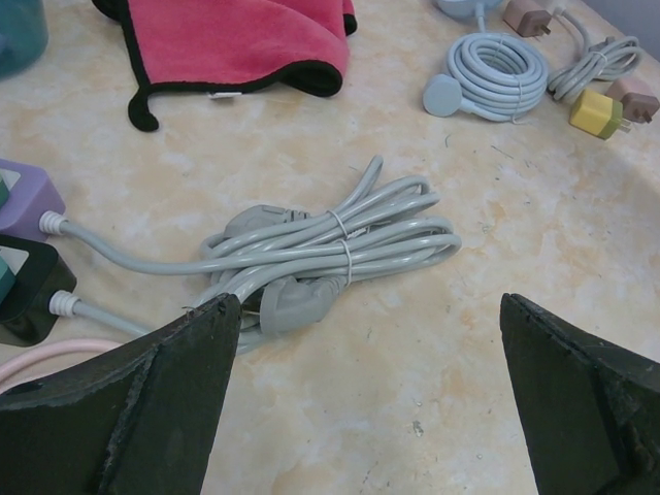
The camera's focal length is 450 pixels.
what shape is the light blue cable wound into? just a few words a round coil
How much greater is the camera distance to the spot at x=256, y=145 than to the purple strip at x=28, y=202? I need it in meters. Roughly is fine. Format: JSON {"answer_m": 0.10}
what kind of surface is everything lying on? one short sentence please it's a smooth, beige surface with a mottled, stone-like pattern.
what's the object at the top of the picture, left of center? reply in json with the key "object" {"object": "pink cloth with black edging"}
